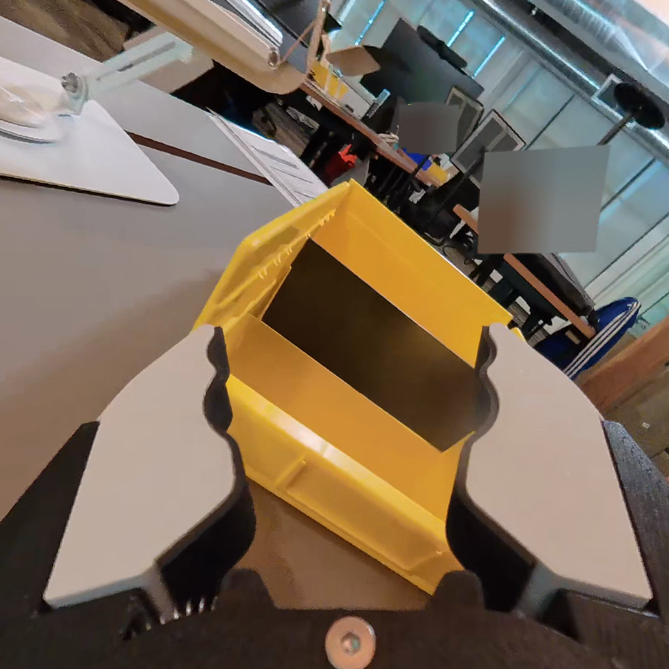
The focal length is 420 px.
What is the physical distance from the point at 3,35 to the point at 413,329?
44.9 cm

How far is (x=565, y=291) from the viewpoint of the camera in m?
1.581

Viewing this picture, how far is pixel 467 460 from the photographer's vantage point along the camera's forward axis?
7.7 cm

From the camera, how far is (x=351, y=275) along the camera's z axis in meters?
0.291

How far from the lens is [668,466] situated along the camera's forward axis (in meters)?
3.536

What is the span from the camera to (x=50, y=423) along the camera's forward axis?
0.569ft

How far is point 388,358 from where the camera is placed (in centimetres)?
31.5

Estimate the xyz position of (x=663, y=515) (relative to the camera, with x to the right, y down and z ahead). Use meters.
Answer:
(0.054, 0.030, 0.064)

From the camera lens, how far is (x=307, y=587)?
0.184 metres

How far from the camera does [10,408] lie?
0.553ft

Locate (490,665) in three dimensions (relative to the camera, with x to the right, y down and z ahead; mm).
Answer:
(18, 38, 45)

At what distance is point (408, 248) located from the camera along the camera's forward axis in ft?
1.364

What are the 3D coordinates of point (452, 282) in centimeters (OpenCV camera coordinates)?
(12.1, -5.0, 42.2)
